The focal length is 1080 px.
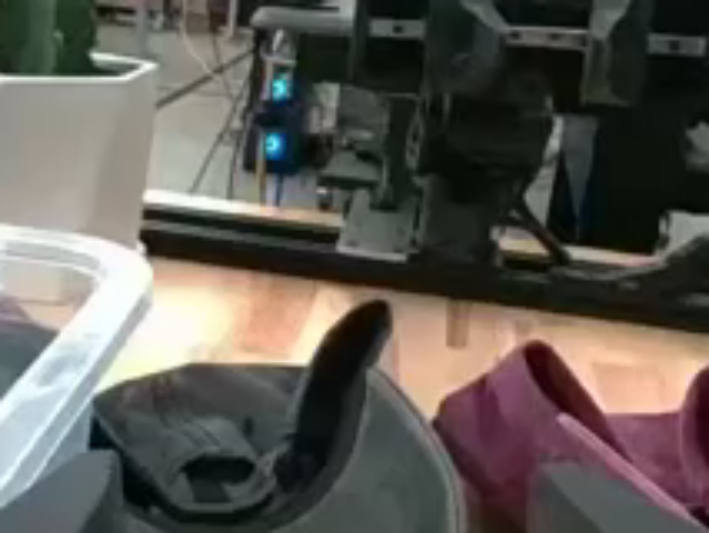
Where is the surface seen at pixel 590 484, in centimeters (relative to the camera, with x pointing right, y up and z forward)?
(2.1, -2.0, 10.1)

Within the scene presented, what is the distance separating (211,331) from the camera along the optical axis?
0.664 metres

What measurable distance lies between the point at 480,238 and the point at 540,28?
7.85 inches

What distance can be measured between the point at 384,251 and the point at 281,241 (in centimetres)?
7.7

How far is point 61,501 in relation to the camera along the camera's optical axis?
89 mm

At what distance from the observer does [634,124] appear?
106.4cm

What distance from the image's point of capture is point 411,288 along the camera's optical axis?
2.525 feet

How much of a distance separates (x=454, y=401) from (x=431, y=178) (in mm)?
314

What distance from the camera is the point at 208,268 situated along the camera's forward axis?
776mm

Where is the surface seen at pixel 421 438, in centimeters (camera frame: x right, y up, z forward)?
(2.4, -6.4, 40.6)

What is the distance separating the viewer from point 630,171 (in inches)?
42.24

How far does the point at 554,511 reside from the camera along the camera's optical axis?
3.98 inches

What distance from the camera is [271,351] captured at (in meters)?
0.645

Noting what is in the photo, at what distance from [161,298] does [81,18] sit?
0.609ft

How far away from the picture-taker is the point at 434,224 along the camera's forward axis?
0.747 m

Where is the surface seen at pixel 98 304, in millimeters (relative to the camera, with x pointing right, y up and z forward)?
(-65, -10, 268)

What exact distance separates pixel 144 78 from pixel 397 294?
22.8 cm
